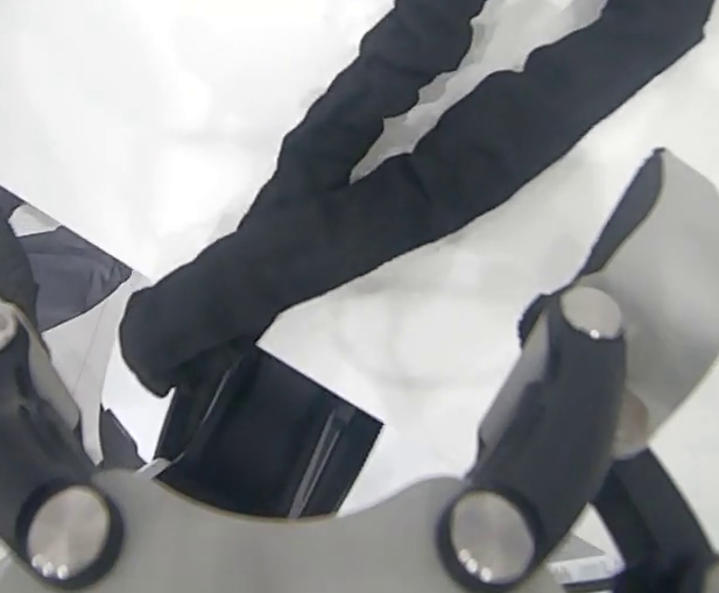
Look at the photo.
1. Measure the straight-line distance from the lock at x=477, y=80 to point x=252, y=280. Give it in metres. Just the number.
0.104
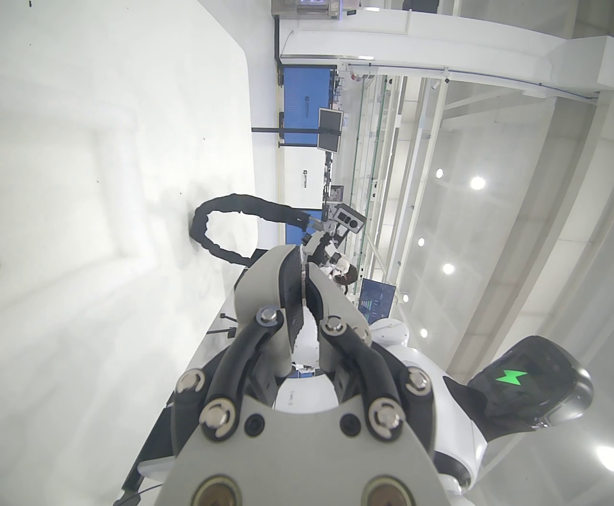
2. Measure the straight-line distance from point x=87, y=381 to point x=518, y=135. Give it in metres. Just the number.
5.023
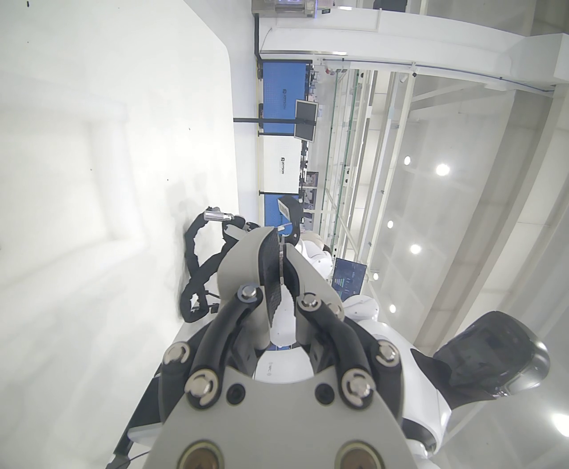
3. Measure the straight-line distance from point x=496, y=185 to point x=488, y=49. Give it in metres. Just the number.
2.143
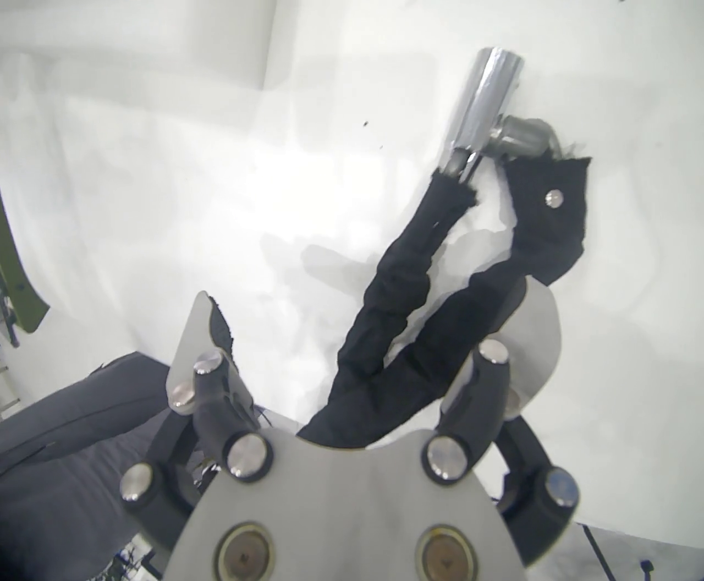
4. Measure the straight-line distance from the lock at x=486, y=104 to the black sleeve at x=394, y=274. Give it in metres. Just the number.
0.078
